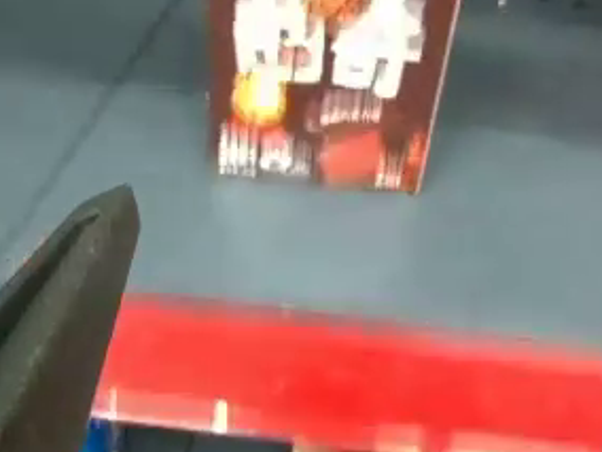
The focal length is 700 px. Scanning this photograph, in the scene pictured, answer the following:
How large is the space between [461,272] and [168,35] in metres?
0.21

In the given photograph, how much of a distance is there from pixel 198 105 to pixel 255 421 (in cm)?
14.8

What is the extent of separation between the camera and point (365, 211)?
255 millimetres

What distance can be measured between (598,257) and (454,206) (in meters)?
0.06

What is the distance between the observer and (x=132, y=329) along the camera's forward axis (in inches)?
8.59

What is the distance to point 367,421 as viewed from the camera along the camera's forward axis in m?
0.22

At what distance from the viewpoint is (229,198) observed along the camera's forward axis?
0.26 metres

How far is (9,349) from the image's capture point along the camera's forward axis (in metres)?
0.09

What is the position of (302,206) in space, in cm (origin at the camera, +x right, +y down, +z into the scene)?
(0.1, -0.7, 25.5)

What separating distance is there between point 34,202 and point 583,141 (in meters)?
0.23

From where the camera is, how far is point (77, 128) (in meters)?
0.29

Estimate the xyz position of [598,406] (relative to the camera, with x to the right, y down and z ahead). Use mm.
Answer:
(93, 56, 207)

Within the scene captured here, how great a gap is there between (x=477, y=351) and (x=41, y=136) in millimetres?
193

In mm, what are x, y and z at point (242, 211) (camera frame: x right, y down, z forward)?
(-20, -5, 253)

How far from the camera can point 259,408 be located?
0.22 m

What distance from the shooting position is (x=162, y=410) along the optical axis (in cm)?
22.2

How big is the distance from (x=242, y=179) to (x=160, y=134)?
0.05 m

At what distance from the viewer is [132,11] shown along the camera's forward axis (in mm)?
381
